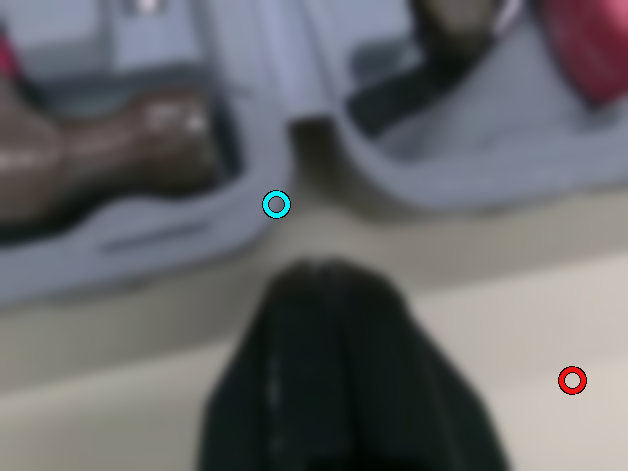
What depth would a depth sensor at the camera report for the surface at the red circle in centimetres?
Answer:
Approx. 10.3cm.
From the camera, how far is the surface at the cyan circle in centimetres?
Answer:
Approx. 8.5cm.
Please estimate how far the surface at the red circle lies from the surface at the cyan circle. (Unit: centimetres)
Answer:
Approx. 6.1cm.
